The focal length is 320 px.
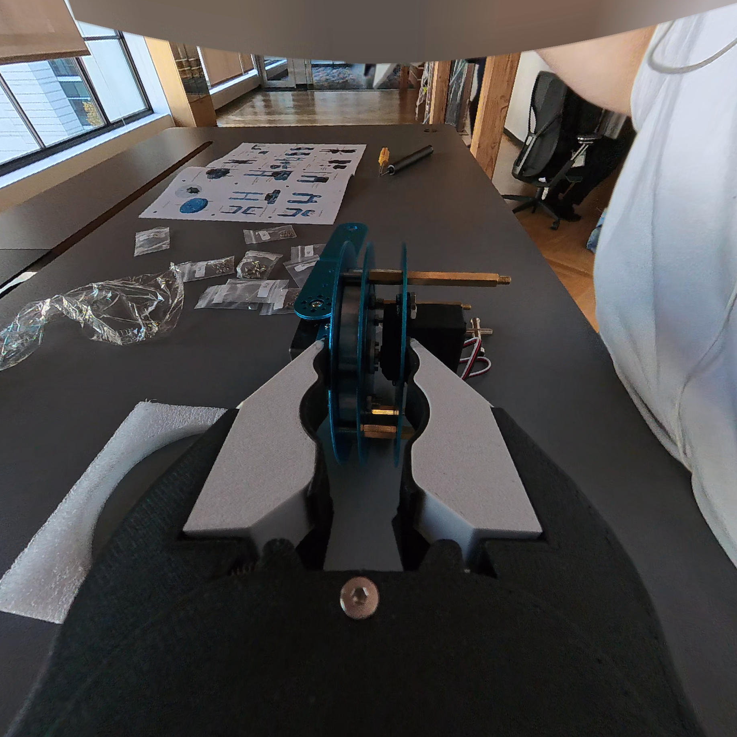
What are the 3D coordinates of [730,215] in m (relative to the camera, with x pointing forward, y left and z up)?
(0.157, -0.174, 0.074)

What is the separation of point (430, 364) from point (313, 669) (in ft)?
0.286

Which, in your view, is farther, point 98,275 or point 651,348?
point 98,275

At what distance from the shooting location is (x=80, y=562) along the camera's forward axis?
6.18 inches

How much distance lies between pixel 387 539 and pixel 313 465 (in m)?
0.120

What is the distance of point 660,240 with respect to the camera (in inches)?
7.65

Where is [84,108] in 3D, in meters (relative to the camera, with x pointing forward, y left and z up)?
(4.016, 3.497, 3.186)

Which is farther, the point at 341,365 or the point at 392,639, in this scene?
the point at 341,365

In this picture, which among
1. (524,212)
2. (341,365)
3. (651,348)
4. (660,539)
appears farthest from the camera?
(524,212)

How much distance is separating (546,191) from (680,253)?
350.2 cm

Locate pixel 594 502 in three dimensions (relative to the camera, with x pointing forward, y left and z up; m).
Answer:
(0.185, -0.129, -0.077)

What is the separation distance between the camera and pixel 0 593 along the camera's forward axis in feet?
0.478

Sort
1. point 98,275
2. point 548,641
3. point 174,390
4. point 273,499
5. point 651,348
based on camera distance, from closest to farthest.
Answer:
point 548,641 → point 273,499 → point 651,348 → point 174,390 → point 98,275

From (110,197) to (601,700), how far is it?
2.404 ft

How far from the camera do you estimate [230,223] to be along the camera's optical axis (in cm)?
45.2

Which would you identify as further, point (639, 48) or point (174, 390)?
point (639, 48)

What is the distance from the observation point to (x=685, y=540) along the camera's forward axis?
6.73 inches

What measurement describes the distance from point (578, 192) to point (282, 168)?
3.227 m

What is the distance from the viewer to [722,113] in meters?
0.165

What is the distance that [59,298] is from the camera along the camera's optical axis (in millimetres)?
279

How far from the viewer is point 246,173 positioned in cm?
58.1

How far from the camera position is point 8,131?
3.218m

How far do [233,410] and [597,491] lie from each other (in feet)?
0.678
